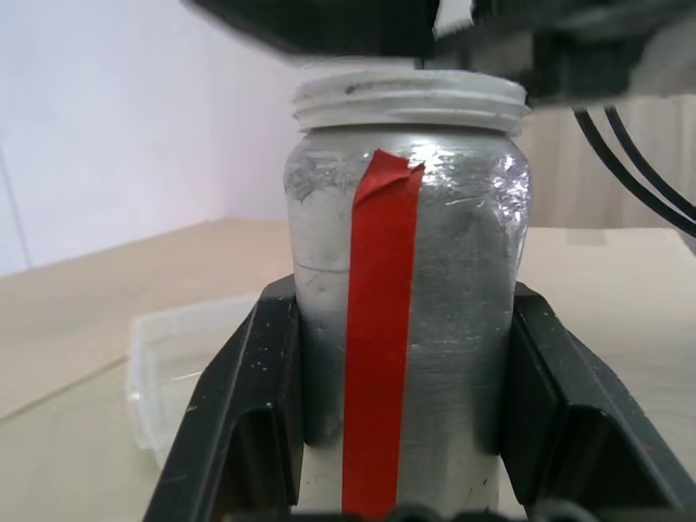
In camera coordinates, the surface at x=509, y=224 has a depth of 65 mm.
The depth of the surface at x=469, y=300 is 65 mm.
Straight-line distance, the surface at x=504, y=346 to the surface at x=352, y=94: 47 mm.
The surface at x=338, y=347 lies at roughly 69 mm from the camera.
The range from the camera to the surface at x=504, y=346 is 71 mm.
